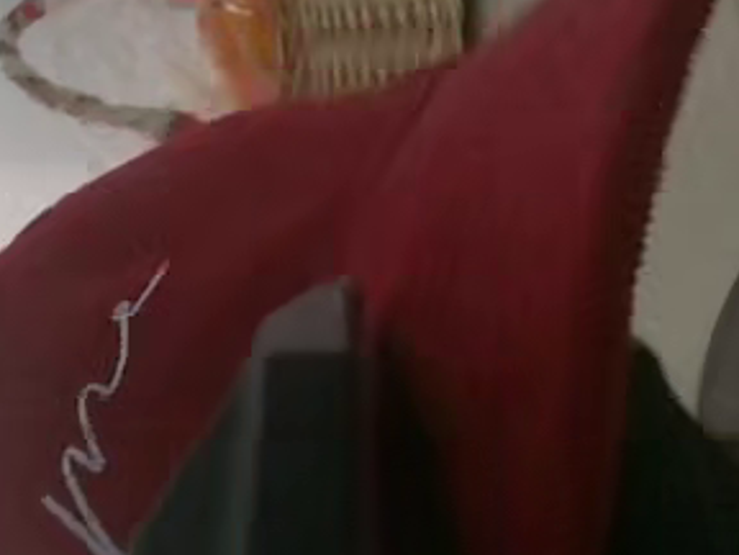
As far as I can tell, the spot at x=296, y=507 is 6.4 cm from the camera.
The distance between the lens and the spot at x=37, y=528 is 13.2 cm.
Seen from the camera, the spot at x=50, y=214 lies at a depth of 15.9 cm.
The distance between the lens and the spot at x=142, y=343 is 13.7 cm.
In this image, the depth of the spot at x=645, y=517 is roughly 6.7 cm.
